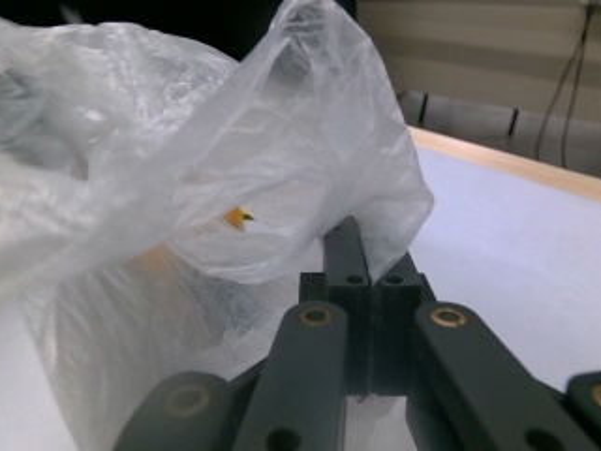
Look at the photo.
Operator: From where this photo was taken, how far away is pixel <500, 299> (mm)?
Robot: Looking through the camera, pixel <500, 299> is about 287 mm away.
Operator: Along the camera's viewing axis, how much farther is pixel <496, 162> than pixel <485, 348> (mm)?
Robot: Relative to pixel <485, 348>, pixel <496, 162> is further back by 387 mm.
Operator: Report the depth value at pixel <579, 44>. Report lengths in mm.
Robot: From the lens, pixel <579, 44> is about 1169 mm away.
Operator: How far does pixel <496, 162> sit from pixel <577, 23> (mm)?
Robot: The straight-line distance between pixel <577, 23> and pixel <496, 162> is 1048 mm.
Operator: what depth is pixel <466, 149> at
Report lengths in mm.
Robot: The camera's distance to pixel <466, 149> comes out to 481 mm.
